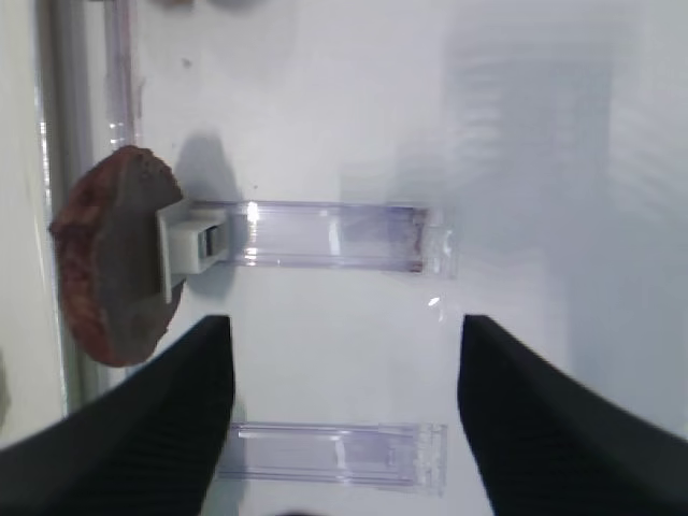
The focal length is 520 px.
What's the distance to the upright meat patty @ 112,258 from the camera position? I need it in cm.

19.4 cm

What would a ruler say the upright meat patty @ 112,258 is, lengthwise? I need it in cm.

8.5 cm

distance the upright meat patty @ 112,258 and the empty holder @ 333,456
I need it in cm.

17.8 cm

